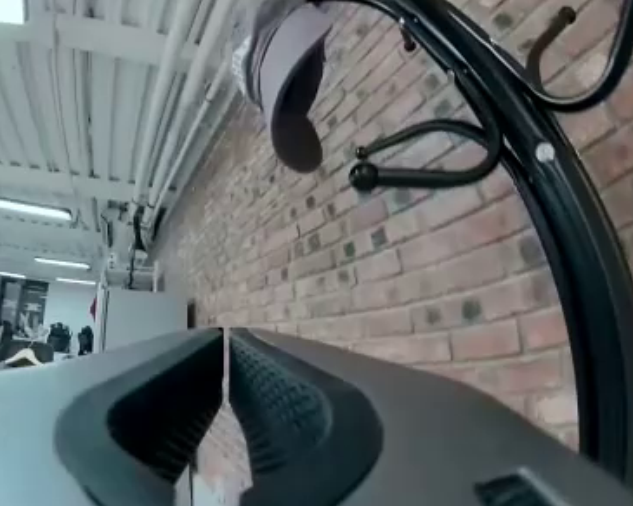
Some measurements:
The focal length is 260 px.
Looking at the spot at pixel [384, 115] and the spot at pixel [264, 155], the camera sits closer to the spot at pixel [384, 115].
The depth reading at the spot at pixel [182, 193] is 2239 millimeters.
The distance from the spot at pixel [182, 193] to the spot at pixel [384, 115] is 2179 millimeters.
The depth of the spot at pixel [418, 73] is 535 millimeters.
